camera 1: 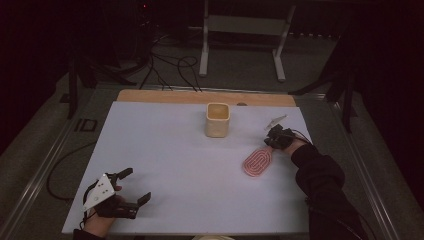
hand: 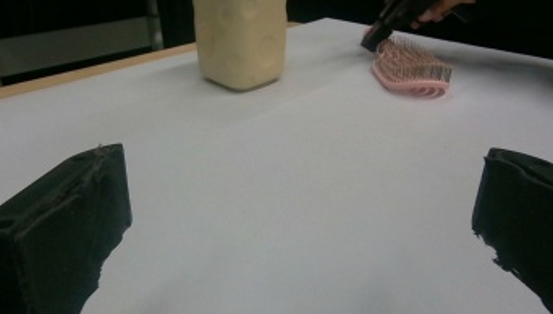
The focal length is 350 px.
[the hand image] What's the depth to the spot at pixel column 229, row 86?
It's about 38 cm away.
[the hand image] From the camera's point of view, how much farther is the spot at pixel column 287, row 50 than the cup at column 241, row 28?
I'd say 18 cm.
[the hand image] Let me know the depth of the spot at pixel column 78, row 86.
Looks like 39 cm.
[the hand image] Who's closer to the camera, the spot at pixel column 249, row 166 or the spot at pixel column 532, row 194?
The spot at pixel column 532, row 194 is nearer the lens.
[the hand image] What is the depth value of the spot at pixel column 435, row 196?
The depth is 25 cm.
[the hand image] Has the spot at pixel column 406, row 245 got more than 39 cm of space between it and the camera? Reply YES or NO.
NO
